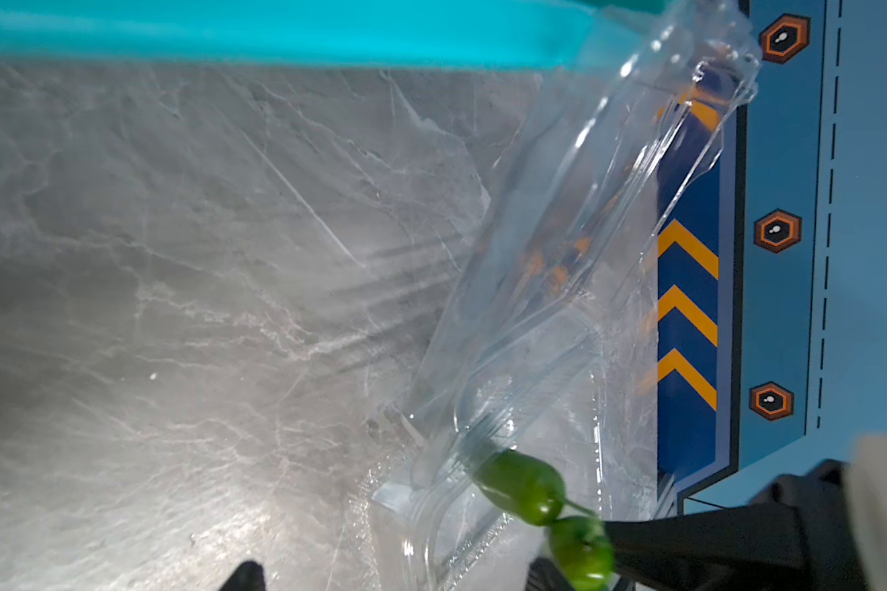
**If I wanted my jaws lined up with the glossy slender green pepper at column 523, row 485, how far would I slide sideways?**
The TCP must translate sideways to align with the glossy slender green pepper at column 523, row 485, by 5.1 centimetres to the right.

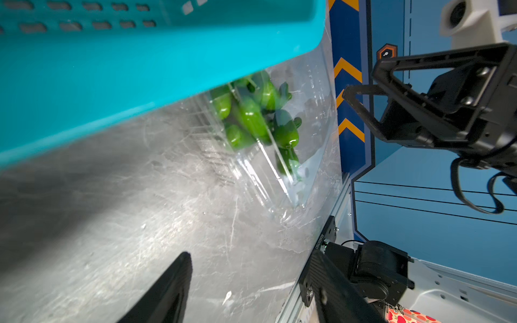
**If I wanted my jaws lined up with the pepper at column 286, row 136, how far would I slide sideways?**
The TCP must translate sideways to align with the pepper at column 286, row 136, by 3.2 centimetres to the right.

